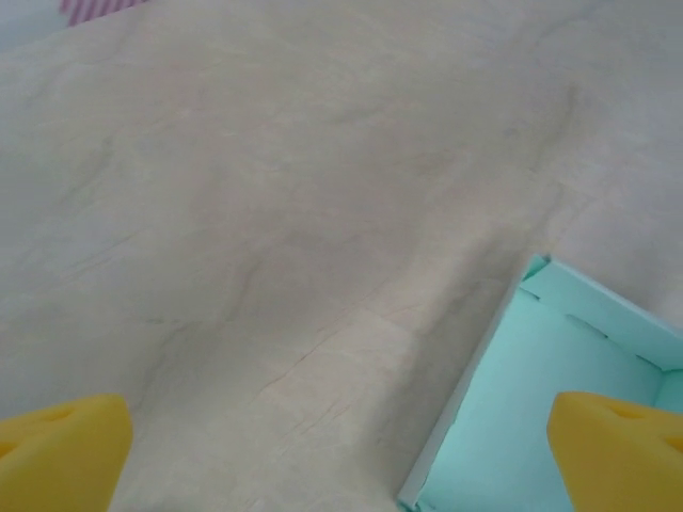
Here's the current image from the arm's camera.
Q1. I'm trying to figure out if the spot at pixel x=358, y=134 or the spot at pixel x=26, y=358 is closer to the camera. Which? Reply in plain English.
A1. The nearer to the camera, of the spot at pixel x=358, y=134 and the spot at pixel x=26, y=358, is the spot at pixel x=26, y=358.

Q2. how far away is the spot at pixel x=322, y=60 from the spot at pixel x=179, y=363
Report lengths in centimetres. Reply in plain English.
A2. Going straight from the spot at pixel x=179, y=363 to the spot at pixel x=322, y=60 covers 24.6cm.

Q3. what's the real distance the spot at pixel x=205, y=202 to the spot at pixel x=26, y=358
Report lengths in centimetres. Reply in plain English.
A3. Measured point to point, the spot at pixel x=205, y=202 and the spot at pixel x=26, y=358 are 13.5cm apart.

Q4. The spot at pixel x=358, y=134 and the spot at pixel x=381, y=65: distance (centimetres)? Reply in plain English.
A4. Measured in 3D, the distance from the spot at pixel x=358, y=134 to the spot at pixel x=381, y=65 is 7.1cm.

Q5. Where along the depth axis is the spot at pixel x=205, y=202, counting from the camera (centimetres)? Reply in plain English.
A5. The spot at pixel x=205, y=202 has a depth from the camera of 27.5cm.

